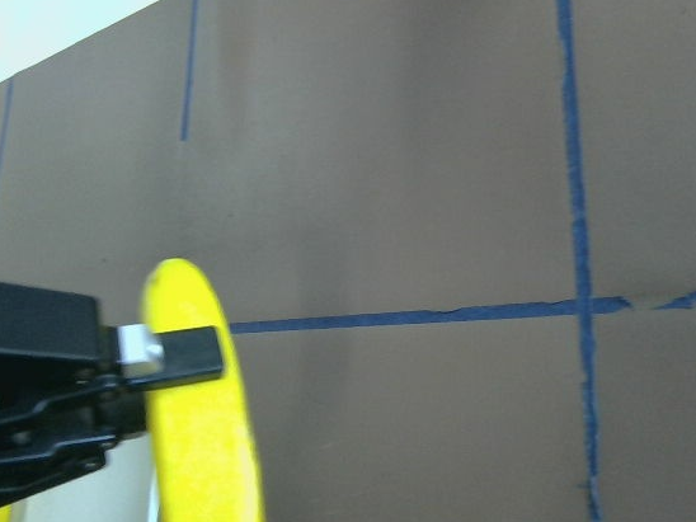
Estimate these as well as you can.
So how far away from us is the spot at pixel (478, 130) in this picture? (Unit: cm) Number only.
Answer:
44.1
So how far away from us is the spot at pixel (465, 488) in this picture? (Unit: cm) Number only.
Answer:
39.5
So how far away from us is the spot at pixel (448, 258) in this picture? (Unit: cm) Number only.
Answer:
43.4
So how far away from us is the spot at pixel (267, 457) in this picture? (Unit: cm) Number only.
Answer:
49.4
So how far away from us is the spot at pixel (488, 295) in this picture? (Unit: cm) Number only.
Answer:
41.2
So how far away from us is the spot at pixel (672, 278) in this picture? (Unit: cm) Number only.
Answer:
35.0
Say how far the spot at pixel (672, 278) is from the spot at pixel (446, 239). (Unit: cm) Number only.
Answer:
15.3
